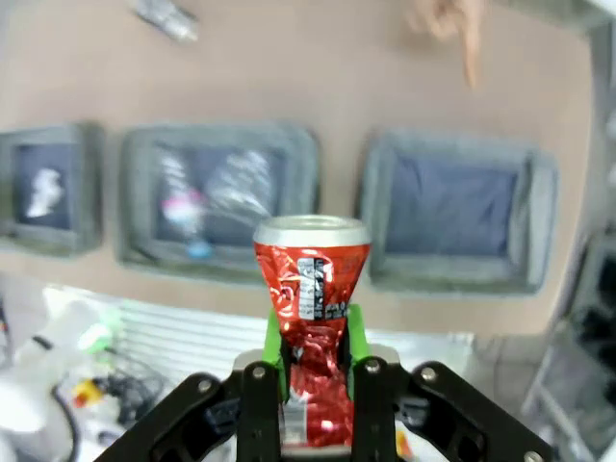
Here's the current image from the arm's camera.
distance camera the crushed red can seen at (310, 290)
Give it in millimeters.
The crushed red can seen at (310, 290) sits about 123 millimeters away.
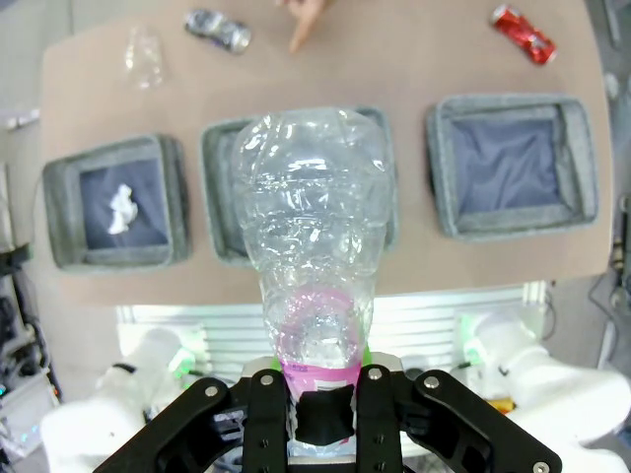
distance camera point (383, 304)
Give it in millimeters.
Point (383, 304) sits about 763 millimeters away.
